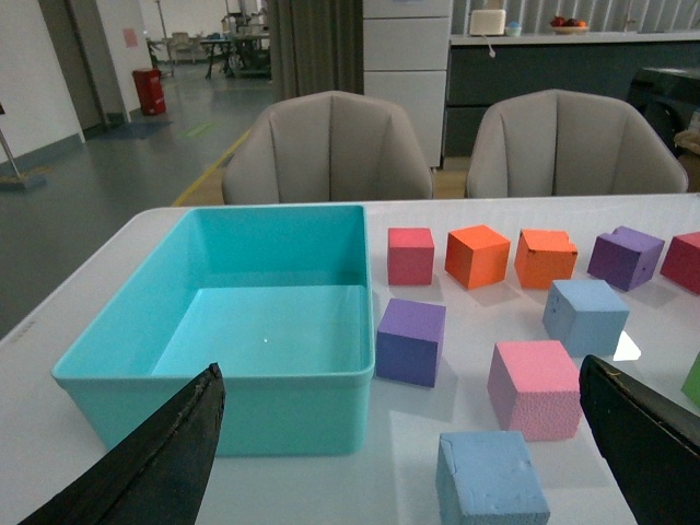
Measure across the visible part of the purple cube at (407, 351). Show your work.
Real span ~ 8.0 cm
Opposite edges: (403, 381), (415, 301)
Apparent span = sqrt((415 - 403)**2 + (381 - 301)**2) = 81 px
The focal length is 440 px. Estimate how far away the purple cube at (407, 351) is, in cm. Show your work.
Distance = focal length * real span / apparent span = 440 * 8.0 / 81 = 43.5 cm
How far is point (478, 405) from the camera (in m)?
0.412
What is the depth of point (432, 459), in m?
0.362
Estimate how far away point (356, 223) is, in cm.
59.4
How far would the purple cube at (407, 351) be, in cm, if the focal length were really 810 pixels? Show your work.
Distance = focal length * real span / apparent span = 810 * 8.0 / 81 = 80.0 cm
